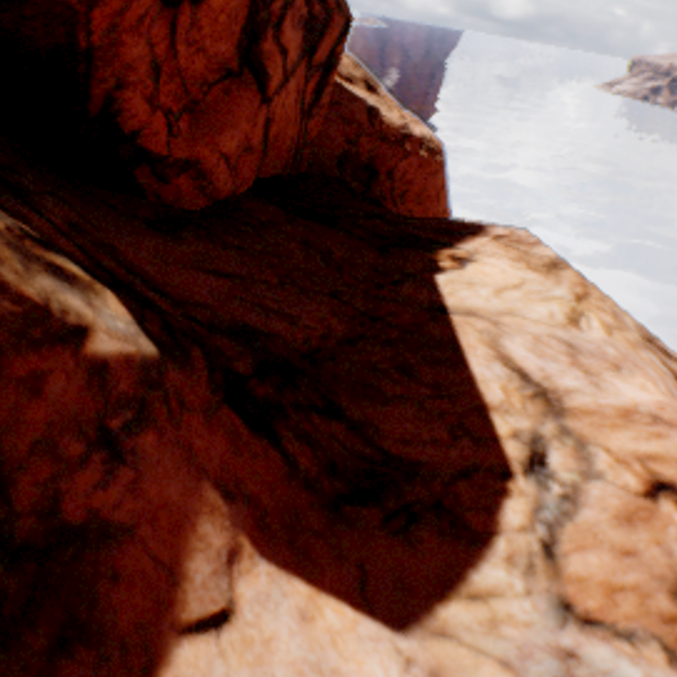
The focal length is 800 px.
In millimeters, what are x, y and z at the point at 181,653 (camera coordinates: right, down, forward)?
(-1412, 2630, 7361)

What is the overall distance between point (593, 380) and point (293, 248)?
4.67m

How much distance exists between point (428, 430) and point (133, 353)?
161 inches

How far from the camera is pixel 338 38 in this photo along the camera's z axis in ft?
57.2

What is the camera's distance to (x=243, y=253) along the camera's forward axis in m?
12.1

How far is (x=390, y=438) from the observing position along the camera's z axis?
10.4 metres

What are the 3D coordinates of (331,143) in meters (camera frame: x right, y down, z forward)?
(-0.22, -5.42, 21.93)

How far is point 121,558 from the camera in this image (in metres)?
7.39

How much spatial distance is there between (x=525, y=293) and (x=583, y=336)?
130 centimetres

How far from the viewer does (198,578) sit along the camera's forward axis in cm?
785

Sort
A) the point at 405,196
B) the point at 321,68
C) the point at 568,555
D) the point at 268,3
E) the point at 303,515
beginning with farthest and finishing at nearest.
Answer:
the point at 405,196 > the point at 321,68 > the point at 268,3 > the point at 568,555 > the point at 303,515

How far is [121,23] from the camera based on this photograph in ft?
33.9

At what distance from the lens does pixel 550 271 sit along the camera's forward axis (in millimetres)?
14556

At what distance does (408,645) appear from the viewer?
8445mm

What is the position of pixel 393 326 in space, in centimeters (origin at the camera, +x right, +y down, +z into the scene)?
(71, -26, 1202)

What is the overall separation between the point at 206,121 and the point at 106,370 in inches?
260

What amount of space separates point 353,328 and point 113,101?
4.80 m

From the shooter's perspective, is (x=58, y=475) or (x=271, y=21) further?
(x=271, y=21)

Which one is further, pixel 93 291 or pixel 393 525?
pixel 393 525

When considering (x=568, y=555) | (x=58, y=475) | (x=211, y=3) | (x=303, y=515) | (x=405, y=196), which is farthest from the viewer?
(x=405, y=196)

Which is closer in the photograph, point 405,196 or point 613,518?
point 613,518

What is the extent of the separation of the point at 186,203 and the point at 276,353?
3646mm

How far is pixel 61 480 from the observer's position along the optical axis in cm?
728
